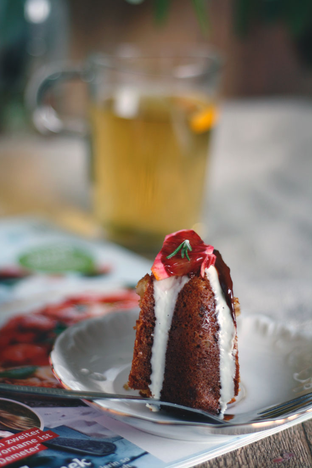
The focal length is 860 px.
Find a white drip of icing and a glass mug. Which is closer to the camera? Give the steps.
White drip of icing: pixel (224, 340), depth ≈ 35.0 cm
Glass mug: pixel (144, 140), depth ≈ 51.0 cm
Compare the depths: 35.0 < 51.0
Closer to the camera: white drip of icing
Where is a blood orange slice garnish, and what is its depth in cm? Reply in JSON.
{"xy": [182, 255], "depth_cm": 35.2}
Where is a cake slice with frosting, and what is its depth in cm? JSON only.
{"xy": [187, 327], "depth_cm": 35.1}
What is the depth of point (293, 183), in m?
0.667
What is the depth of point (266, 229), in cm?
58.6
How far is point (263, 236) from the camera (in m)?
0.574
